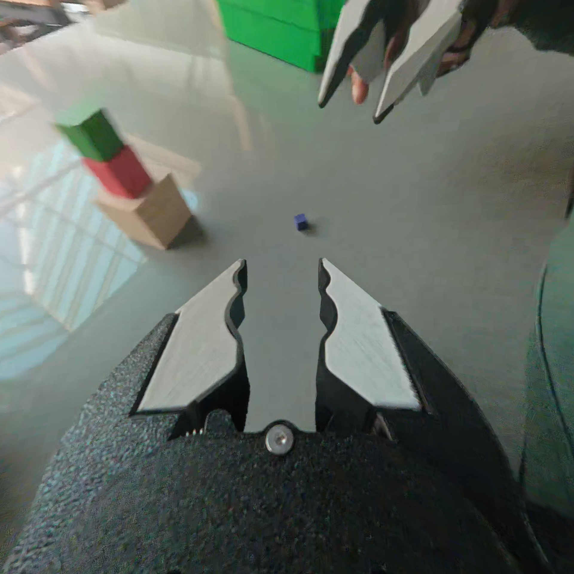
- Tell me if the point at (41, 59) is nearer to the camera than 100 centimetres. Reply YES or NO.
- YES
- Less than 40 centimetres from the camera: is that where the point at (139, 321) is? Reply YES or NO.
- YES
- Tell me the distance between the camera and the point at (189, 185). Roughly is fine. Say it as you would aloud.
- twenty-eight centimetres
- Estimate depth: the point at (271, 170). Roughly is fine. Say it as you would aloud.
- twenty-eight centimetres
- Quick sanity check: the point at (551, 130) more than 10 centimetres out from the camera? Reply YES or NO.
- YES
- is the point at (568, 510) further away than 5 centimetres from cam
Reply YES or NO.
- YES
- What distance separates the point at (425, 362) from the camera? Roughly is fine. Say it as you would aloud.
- seven centimetres
